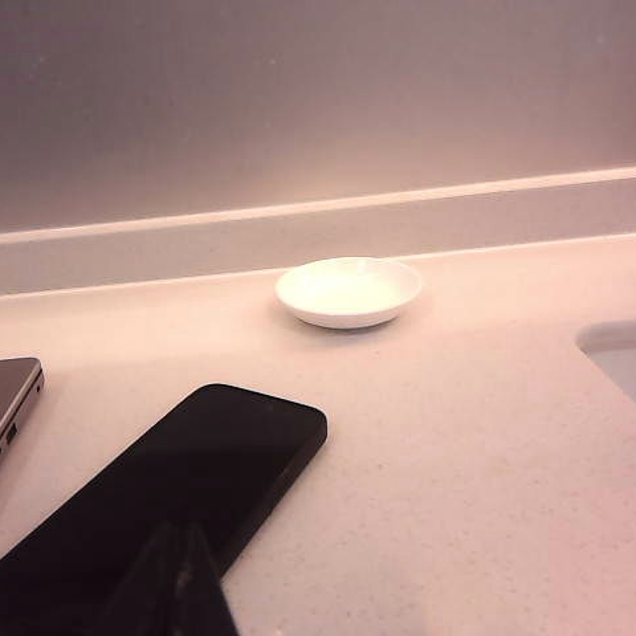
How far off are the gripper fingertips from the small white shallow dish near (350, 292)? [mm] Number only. 363
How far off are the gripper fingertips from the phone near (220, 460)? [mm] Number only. 184
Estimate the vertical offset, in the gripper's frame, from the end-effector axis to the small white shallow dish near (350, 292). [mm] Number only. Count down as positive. 135
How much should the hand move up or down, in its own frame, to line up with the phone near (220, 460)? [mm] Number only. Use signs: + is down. 120
